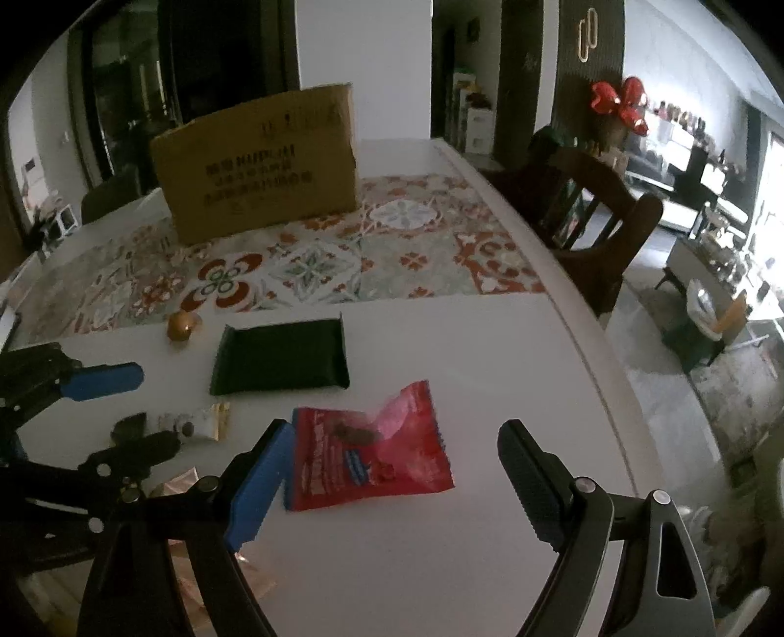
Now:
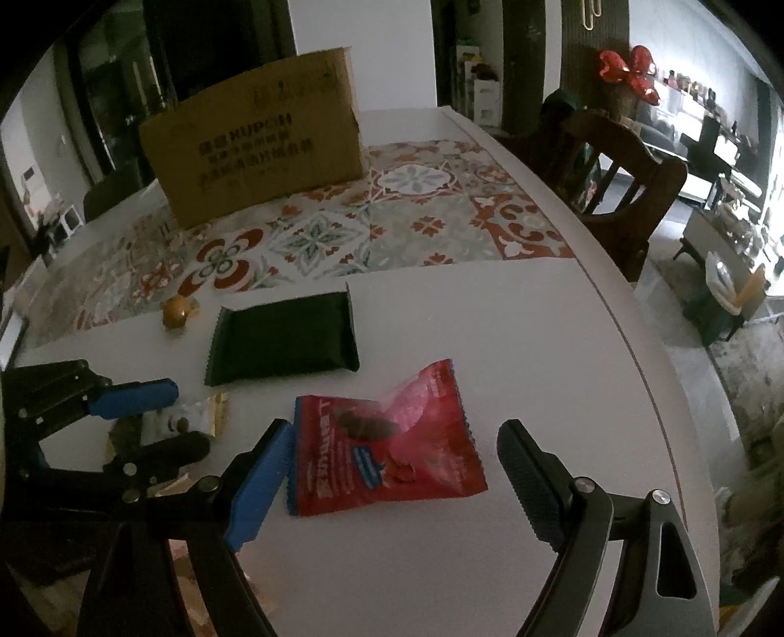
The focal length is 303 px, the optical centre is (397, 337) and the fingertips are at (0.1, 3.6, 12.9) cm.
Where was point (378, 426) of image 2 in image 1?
[365, 434]
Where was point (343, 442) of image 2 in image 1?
[335, 447]
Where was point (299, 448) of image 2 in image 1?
[296, 452]
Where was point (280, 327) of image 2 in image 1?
[280, 347]
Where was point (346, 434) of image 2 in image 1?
[338, 440]
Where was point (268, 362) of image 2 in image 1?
[269, 377]
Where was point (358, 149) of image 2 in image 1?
[353, 184]
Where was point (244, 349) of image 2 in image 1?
[246, 364]
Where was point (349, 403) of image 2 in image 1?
[340, 414]
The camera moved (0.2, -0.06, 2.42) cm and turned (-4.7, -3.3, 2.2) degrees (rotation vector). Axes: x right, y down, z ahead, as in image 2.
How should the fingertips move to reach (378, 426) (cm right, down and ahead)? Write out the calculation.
Same point in image 1: (365, 434)
Lens distortion: too large to triangulate
Depth ~ 11.1 cm
Right of the camera = (x - centre x) * depth / focal length = (378 - 397) * 11.1 / 303 = -0.7 cm
Down from the camera = (y - centre y) * depth / focal length = (426 - 337) * 11.1 / 303 = 3.3 cm
Offset = (right, down, depth) - fingertips = (-0.7, 3.3, 11.1) - (0.1, 3.6, 12.9) = (-0.8, -0.3, -1.8) cm
Between the fingers? yes
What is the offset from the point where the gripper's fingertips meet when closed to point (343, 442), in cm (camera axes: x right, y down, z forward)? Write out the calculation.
Same point in image 1: (335, 447)
Lens distortion: small
Without the rotation = (335, 447) rotated by (4.7, 3.3, -2.2) degrees = (358, 421)
Parallax in y = 421 - 442 = -21 px
Pixels from centre = 421 - 337 = 84 px
Depth = (focal length * move down - pixels from centre * move ahead) / parallax = (303 * (-0.06) - 84 * 2.42) / (-21) = (-18.18 - 203.28) / (-21) = -221.46 / (-21) = 10.5 cm
Right of the camera ~ -2.0 cm
Down from the camera ~ 3.9 cm
Offset = (right, down, depth) - fingertips = (-2.0, 3.9, 10.5) - (0.1, 3.6, 12.9) = (-2.1, 0.3, -2.4) cm
Between the fingers? maybe
